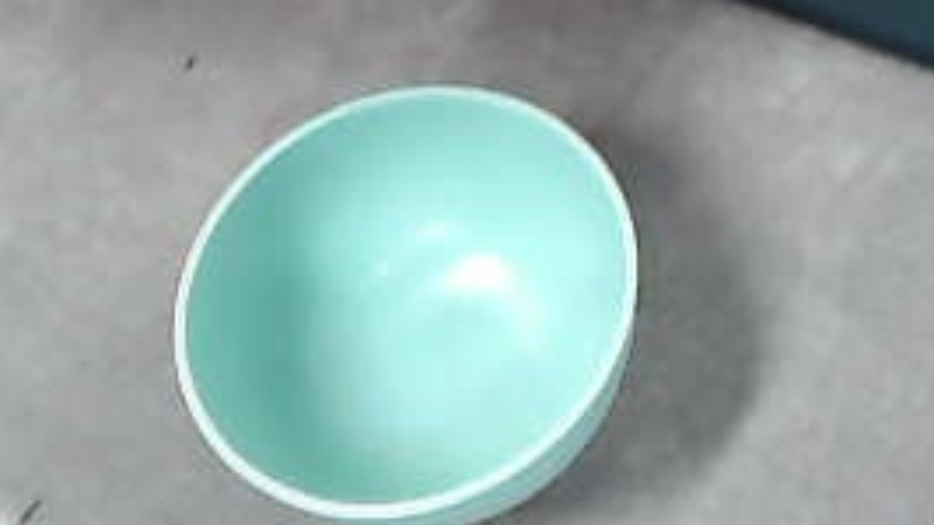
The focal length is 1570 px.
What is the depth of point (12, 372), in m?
0.480
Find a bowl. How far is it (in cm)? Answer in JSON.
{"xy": [407, 295], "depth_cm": 44.6}
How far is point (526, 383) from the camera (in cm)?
42.3
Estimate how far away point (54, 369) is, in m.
0.477
